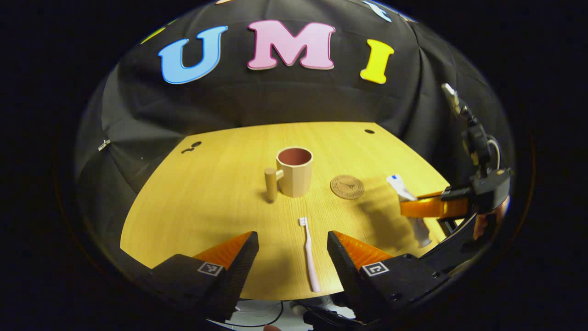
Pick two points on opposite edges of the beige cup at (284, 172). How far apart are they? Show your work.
Physical size ≈ 9.2 cm
Edges: (265, 175), (311, 170)
Apparent size = √((311 − 265)² + (175 − 170)²) = 46 px
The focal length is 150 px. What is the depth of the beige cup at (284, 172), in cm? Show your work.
Distance = focal length × physical size ÷ apparent size = 150 × 9.2 ÷ 46 = 30.0 cm
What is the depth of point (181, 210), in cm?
27.7
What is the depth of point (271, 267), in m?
0.20
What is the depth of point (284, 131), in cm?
59.7
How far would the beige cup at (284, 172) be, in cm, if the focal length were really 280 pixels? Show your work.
Distance = focal length × physical size ÷ apparent size = 280 × 9.2 ÷ 46 = 56.0 cm
